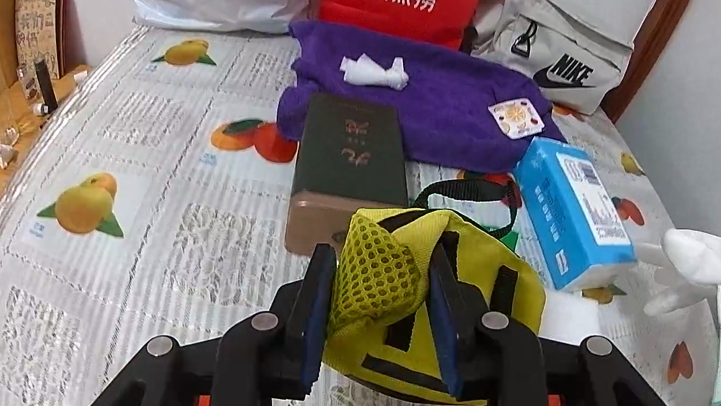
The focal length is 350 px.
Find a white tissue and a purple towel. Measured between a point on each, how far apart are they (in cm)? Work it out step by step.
White tissue: at (362, 70), depth ≈ 41.4 cm
Purple towel: at (455, 137), depth ≈ 34.3 cm
Offset in the image plane ≈ 12.9 cm
Depth offset = 41.4 - 34.3 = 7.1 cm
Total distance = sqrt(offset in the image plane^2 + depth offset^2) = sqrt(12.9^2 + 7.1^2) = 14.7 cm
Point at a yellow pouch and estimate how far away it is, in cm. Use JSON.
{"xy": [378, 332], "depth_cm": 10.1}
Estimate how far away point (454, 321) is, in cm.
7.7
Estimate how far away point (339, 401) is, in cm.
18.4
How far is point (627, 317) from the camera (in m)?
0.286
